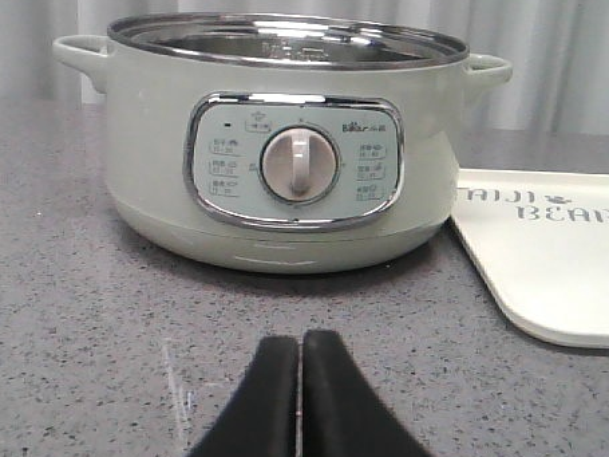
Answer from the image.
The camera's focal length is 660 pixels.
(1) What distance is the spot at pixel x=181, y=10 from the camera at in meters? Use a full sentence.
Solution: Along the camera's viewing axis, the spot at pixel x=181, y=10 is 0.746 m out.
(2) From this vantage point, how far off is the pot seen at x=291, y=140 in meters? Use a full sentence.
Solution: The camera depth at the pot seen at x=291, y=140 is 0.334 m.
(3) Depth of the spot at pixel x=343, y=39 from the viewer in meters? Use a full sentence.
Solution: The spot at pixel x=343, y=39 lies at roughly 0.531 m from the camera.
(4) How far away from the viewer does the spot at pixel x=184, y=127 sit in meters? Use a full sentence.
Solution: The image puts the spot at pixel x=184, y=127 at a depth of 0.351 m.
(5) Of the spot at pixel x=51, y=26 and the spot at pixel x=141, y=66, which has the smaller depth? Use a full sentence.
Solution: In this photo, of the spot at pixel x=51, y=26 and the spot at pixel x=141, y=66, the one closer to the camera is the spot at pixel x=141, y=66.
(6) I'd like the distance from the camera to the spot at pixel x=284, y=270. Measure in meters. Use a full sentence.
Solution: The spot at pixel x=284, y=270 lies at roughly 0.382 m from the camera.
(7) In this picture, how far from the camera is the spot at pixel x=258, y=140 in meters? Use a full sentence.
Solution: The distance from the camera to the spot at pixel x=258, y=140 is 0.339 m.
